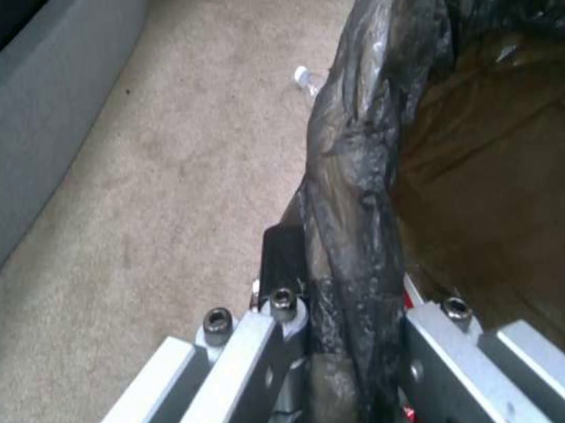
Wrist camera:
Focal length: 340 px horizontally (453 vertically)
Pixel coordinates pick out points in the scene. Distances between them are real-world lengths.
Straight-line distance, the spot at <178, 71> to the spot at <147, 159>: 230 mm.
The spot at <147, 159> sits 686 mm from the camera.
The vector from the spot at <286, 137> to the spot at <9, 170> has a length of 483 mm.
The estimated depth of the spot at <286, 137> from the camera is 719 mm.
